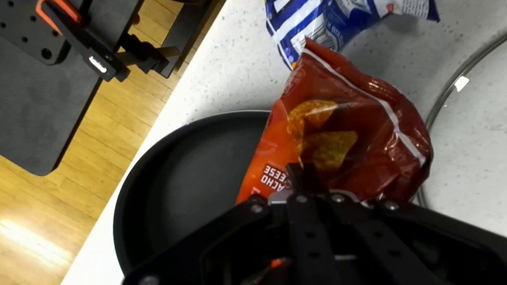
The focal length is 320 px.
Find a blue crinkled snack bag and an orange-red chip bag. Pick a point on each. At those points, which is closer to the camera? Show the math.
Blue crinkled snack bag: pixel (325, 18), depth ≈ 25.8 cm
Orange-red chip bag: pixel (344, 126), depth ≈ 16.3 cm
Comparison: 16.3 < 25.8
Answer: orange-red chip bag
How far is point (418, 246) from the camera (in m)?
0.110
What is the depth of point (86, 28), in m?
0.349
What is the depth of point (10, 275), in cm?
165.8
